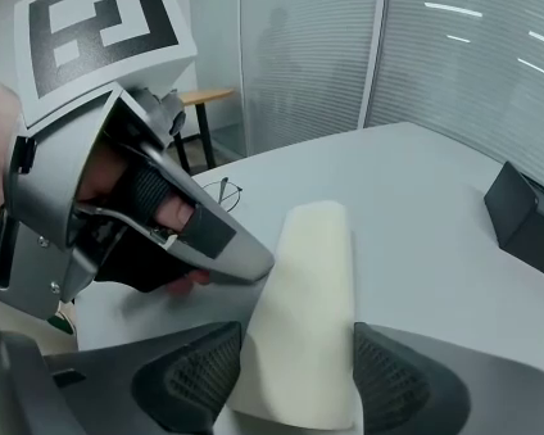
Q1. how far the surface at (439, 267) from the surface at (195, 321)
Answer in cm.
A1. Around 22.5 cm.

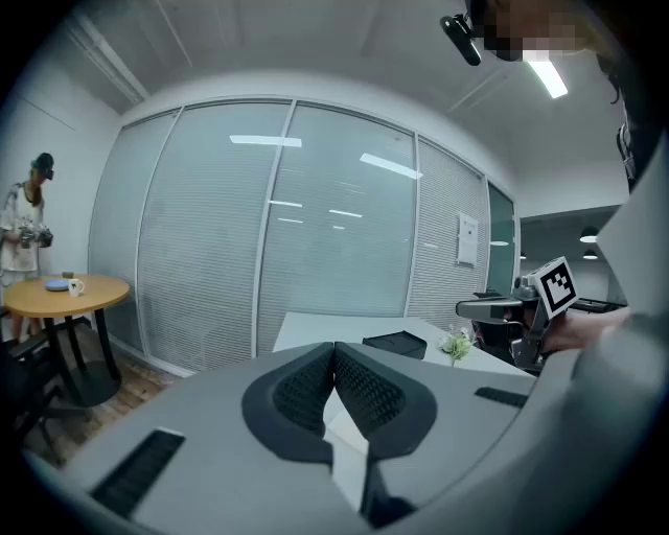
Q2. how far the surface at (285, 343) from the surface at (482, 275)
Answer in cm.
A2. Around 217.1 cm.

